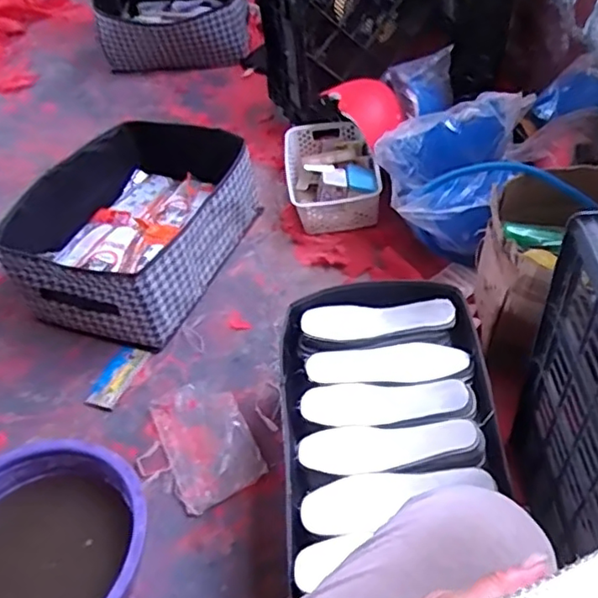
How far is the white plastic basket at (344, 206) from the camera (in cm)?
133.5
